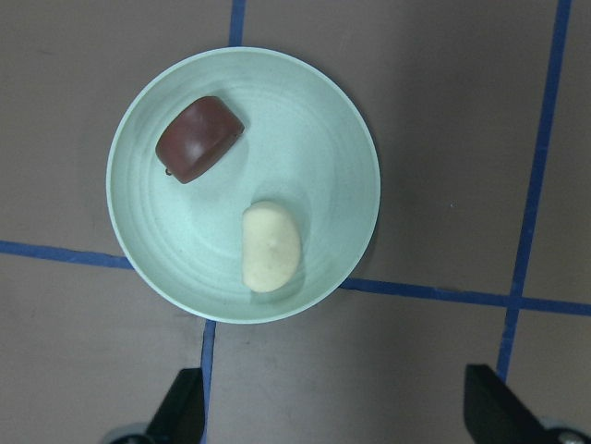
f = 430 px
The pale green plate measures 19.7 centimetres across.
The range from the camera to the pale green plate is 32.8 centimetres.
